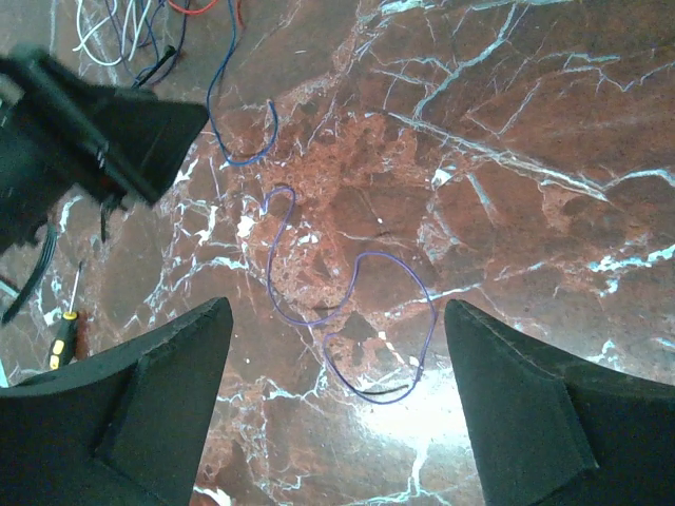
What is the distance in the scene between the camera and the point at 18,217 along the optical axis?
0.217 m

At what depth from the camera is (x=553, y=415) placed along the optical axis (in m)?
0.075

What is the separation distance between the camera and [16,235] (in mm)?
223

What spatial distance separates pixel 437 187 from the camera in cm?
26.6

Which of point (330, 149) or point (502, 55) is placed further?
point (330, 149)

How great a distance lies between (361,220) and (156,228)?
9.01 inches

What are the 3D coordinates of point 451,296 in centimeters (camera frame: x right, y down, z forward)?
(7.3, 2.7, 27.2)

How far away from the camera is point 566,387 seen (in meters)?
0.071

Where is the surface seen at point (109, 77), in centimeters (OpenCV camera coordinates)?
(-23.2, -18.0, 41.2)

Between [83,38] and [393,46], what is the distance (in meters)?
0.349

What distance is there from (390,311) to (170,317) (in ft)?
0.806

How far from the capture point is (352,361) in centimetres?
31.9

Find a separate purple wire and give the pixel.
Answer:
(343, 306)

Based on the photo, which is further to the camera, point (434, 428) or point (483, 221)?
point (434, 428)

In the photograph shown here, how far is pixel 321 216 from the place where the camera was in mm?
313

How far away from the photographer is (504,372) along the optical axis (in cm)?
9.7

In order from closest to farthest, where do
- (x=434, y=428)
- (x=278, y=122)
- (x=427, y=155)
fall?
(x=427, y=155) < (x=434, y=428) < (x=278, y=122)

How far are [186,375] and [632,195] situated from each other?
0.230m
